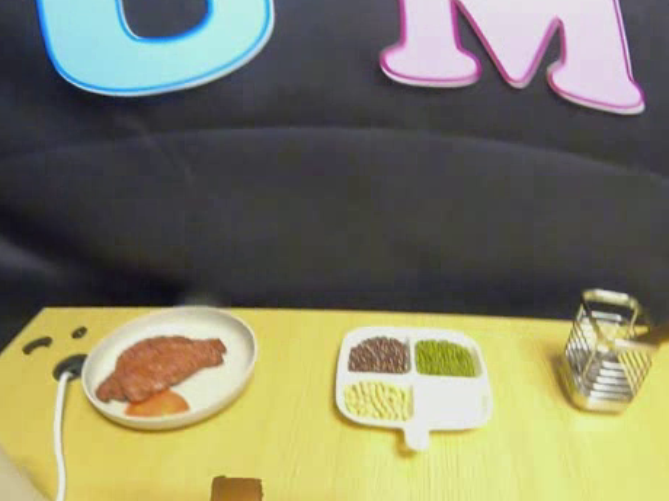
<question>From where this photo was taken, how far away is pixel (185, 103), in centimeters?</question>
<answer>53.9 centimeters</answer>
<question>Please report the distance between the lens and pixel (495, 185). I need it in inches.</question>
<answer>22.4 inches</answer>
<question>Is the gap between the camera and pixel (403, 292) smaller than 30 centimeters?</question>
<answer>nope</answer>
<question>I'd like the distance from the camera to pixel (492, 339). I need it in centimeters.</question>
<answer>54.9 centimeters</answer>
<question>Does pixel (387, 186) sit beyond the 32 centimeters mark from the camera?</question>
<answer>yep</answer>
